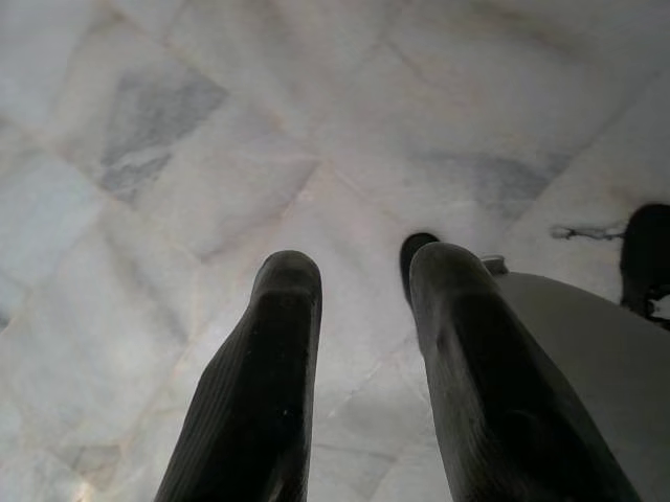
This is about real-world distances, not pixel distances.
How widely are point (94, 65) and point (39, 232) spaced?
28.8 centimetres

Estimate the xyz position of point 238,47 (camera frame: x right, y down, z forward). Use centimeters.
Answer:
(-15.2, -30.8, 64.8)

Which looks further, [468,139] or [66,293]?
[66,293]

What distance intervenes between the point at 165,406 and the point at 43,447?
9.59 inches

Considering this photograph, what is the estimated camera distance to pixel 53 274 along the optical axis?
2.308 feet

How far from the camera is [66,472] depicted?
0.731 m

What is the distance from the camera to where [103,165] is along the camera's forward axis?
0.676 m

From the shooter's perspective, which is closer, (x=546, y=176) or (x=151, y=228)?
(x=546, y=176)

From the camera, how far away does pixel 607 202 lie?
57.5 centimetres

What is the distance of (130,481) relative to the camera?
0.717m

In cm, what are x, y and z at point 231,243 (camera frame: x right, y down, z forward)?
(-16.2, -1.0, 65.4)

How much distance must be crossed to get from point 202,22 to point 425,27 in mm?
339

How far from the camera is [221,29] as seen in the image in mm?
651

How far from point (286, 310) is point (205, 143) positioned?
24.85 inches

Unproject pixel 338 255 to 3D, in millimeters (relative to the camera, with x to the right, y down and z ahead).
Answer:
(1, 9, 631)

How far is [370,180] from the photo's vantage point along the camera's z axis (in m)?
0.615

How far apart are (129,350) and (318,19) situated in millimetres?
599

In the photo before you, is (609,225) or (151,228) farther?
(151,228)

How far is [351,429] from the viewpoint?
0.651 metres

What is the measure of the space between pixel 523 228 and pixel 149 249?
56.5 centimetres

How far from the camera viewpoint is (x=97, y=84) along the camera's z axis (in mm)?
679
